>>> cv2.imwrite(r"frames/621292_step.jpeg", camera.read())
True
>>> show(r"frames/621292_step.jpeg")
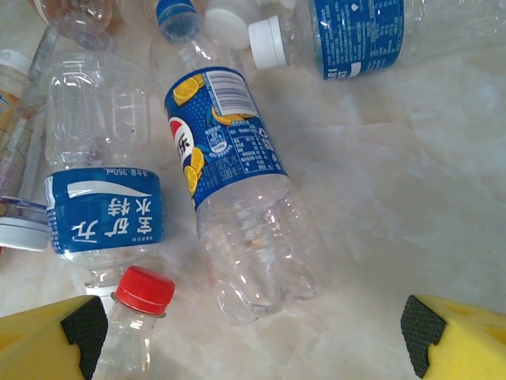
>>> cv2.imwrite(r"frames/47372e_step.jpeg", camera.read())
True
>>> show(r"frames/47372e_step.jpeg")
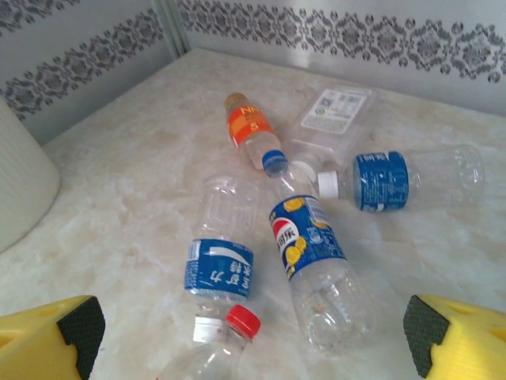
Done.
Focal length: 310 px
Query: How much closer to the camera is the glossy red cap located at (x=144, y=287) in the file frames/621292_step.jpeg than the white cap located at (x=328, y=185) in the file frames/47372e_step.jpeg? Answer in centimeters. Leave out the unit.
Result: 17.5
